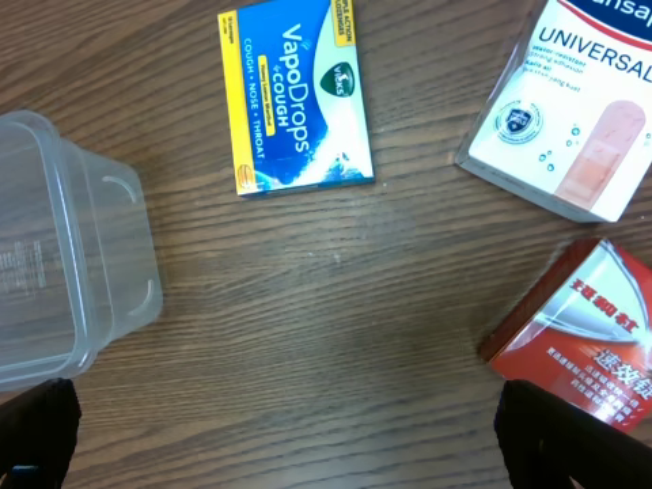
**Can you confirm whether the red box located at (603, 337) is to the right of the gripper?**
yes

**Compared with the container located at (0, 222), is the red box located at (603, 337) further right or left in the photo?**
right

**Is the container located at (0, 222) closer to the camera or farther from it than the red box located at (603, 337)?**
farther

**Vertically in the image, from the red box located at (603, 337) to the container located at (0, 222): up or down?**
up

